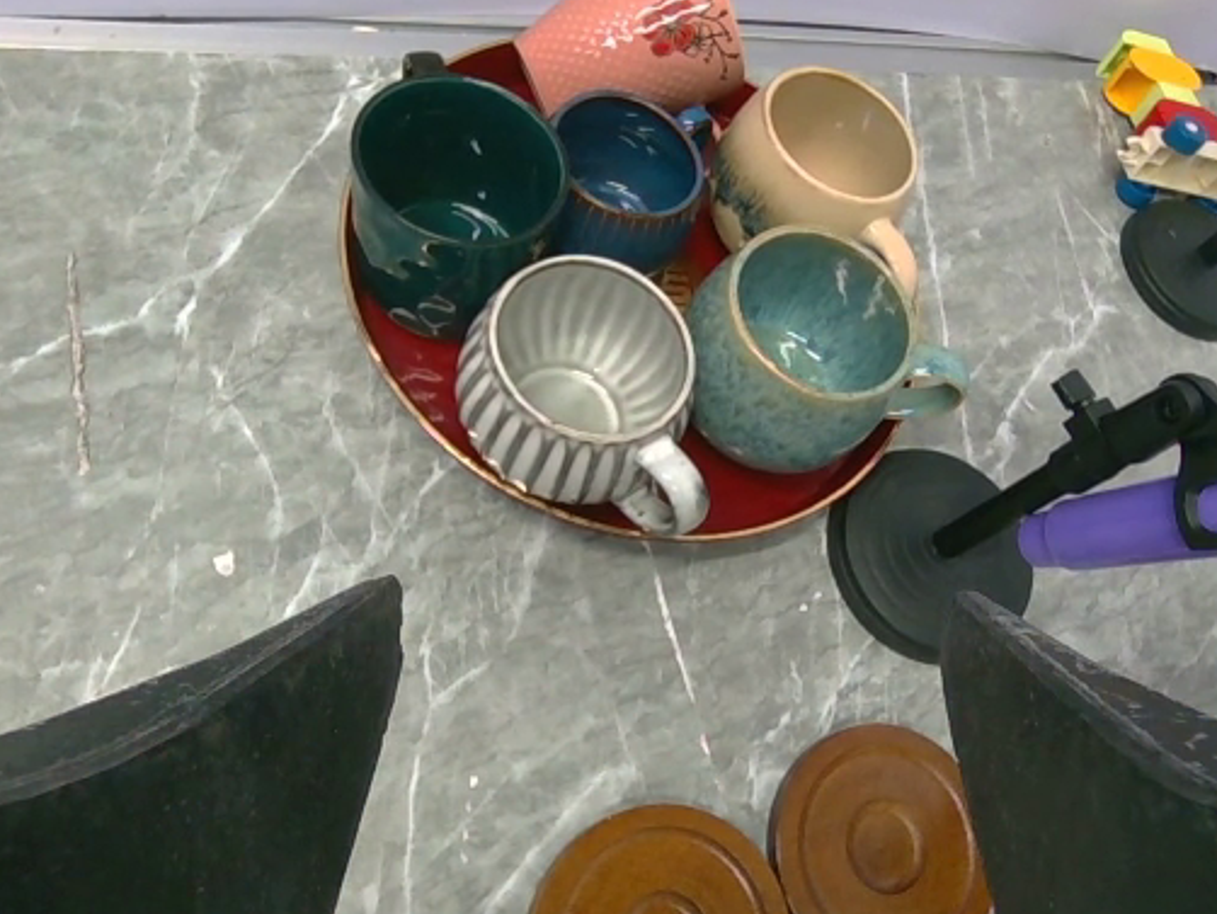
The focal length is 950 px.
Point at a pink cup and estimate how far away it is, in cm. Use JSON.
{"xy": [648, 30], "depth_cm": 46.1}
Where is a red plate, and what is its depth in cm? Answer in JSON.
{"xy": [750, 503], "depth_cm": 46.5}
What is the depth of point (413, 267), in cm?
39.9
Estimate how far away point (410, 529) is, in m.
0.416
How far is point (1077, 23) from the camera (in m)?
0.710
